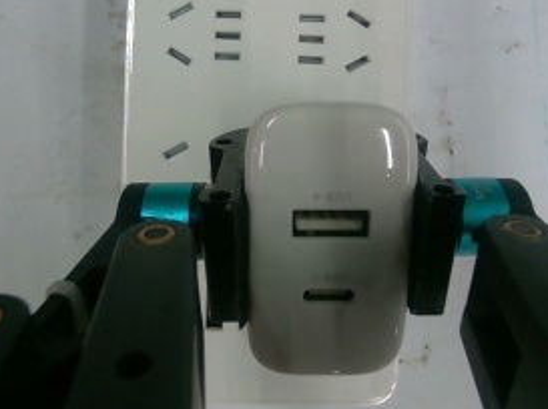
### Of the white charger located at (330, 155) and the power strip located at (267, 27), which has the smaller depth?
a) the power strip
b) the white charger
b

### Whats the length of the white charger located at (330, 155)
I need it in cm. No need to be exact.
6 centimetres

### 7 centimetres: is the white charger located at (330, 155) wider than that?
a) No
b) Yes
a

